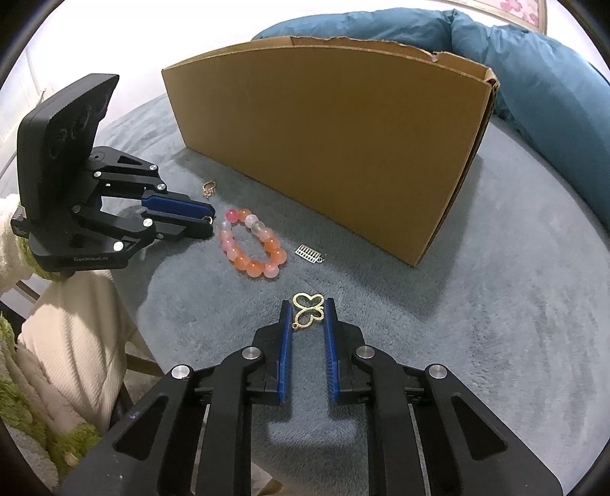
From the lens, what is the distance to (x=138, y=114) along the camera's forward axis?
34.7 centimetres

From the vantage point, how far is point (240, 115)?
0.426 feet

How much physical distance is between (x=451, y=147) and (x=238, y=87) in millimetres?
120

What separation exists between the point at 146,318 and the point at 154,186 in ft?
0.309

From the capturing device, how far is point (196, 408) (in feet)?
0.202

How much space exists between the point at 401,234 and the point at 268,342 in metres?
0.084

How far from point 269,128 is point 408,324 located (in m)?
0.134

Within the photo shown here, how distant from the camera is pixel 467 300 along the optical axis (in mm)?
114

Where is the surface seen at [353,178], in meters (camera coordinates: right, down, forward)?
(0.023, -0.037, 0.111)

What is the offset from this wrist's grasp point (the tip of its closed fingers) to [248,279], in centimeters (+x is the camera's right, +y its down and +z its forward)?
(-3.6, -2.2, 0.5)

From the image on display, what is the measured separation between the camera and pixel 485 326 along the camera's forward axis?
10.3 centimetres

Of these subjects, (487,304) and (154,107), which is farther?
(154,107)

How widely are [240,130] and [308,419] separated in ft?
0.577

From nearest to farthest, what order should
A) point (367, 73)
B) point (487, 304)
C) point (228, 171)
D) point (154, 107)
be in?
point (367, 73) → point (487, 304) → point (228, 171) → point (154, 107)

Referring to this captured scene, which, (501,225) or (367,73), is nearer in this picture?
(367,73)

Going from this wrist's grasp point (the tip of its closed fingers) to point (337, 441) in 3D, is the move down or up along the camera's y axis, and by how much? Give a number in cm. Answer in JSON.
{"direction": "down", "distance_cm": 4.8}

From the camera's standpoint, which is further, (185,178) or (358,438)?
(185,178)

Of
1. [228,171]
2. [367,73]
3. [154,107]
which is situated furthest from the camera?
[154,107]

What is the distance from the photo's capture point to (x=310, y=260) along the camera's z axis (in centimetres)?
13.7

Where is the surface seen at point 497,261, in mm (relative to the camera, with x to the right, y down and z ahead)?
(132, 5, 125)

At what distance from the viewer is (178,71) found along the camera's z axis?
13.2cm

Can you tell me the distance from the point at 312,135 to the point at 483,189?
0.550 feet

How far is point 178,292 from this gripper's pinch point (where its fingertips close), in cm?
8.5

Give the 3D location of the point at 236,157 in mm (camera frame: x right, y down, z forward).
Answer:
(-59, -79, 175)

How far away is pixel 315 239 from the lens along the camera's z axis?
5.72 inches

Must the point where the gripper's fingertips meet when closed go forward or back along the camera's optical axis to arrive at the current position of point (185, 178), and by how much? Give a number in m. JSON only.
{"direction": "forward", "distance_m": 0.069}

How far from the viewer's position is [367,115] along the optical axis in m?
0.079
